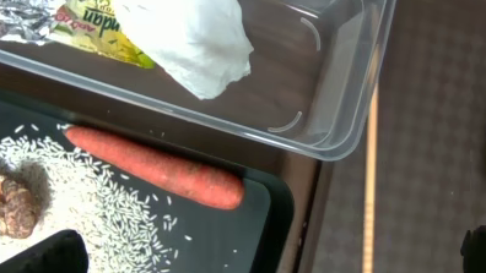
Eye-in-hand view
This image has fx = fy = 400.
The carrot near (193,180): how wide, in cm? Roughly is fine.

About 2 cm.

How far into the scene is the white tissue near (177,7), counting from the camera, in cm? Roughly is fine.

Roughly 29 cm from the viewpoint.

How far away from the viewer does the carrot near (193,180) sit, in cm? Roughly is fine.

The carrot near (193,180) sits about 28 cm away.

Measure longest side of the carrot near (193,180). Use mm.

About 130 mm, I think.

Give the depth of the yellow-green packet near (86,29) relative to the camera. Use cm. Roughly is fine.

29 cm, roughly.

